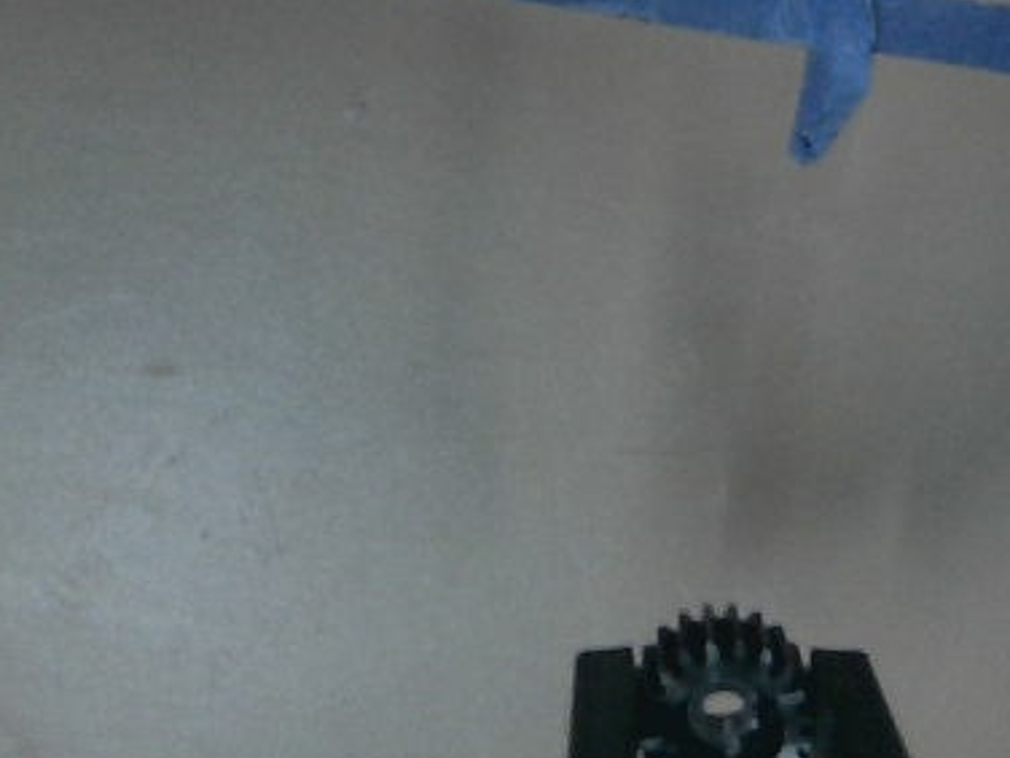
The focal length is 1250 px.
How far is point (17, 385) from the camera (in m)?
0.196
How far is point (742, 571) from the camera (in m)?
0.202
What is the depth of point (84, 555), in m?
0.201
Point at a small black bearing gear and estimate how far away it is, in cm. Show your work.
Pixel: (721, 676)
Opposite edges: (646, 706), (804, 706)
Size in the image = 804 − 646 = 158 px
Actual size ≈ 1.9 cm
Distance = focal length × actual size ÷ size in the image = 1250 × 1.9 ÷ 158 = 15.0 cm
